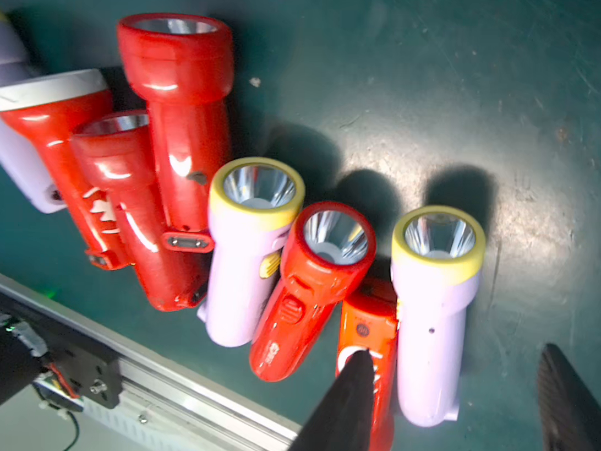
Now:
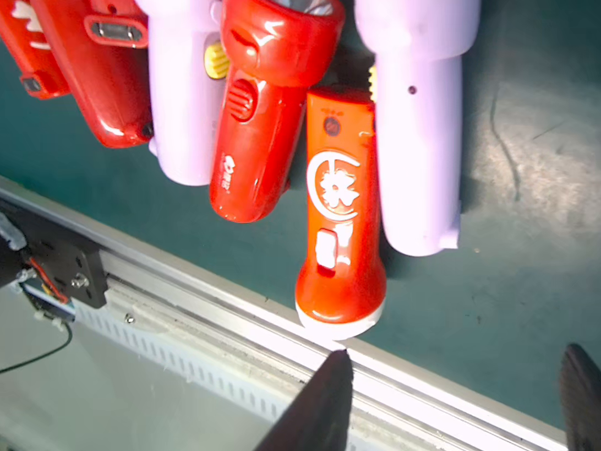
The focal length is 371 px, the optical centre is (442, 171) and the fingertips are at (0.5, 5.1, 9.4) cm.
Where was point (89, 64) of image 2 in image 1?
[157, 256]
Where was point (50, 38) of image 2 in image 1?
[124, 231]
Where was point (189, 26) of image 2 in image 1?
[252, 253]
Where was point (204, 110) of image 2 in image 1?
[253, 299]
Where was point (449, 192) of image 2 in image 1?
[453, 387]
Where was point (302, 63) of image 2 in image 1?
[342, 291]
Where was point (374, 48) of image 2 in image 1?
[403, 301]
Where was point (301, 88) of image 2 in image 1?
[339, 301]
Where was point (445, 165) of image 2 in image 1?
[450, 373]
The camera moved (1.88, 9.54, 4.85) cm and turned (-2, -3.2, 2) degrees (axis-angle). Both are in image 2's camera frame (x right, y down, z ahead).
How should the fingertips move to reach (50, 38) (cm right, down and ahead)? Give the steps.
Same point in image 1: (124, 231)
Lens distortion: small
With the camera's turn undone = (124, 231) rotated by (2, 3.2, -2) degrees = (162, 226)
Parallax in y = 226 - 38 = 188 px
Pixels from centre = 226 - 171 = 55 px
Depth = (focal length * move down - pixels from centre * move ahead) / parallax = (371 * 9.54 - 55 * 4.85) / 188 = (3539.34 - 266.75) / 188 = 3272.59 / 188 = 17.4 cm
Right of the camera ~ -18.5 cm
Down from the camera ~ -5.8 cm
Offset = (right, down, depth) - fingertips = (-18.5, -5.8, 17.4) - (0.5, 5.1, 9.4) = (-19.0, -10.9, 8.0) cm
Between the fingers? no
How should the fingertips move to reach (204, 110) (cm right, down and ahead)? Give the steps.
Same point in image 1: (253, 299)
Lens distortion: small, but non-square pixels can throw off triangulation
Estimated depth ~ 18.3 cm
Right of the camera ~ -11.8 cm
Down from the camera ~ -2.8 cm
Offset = (right, down, depth) - fingertips = (-11.8, -2.8, 18.3) - (0.5, 5.1, 9.4) = (-12.3, -7.9, 8.9) cm
Between the fingers? no
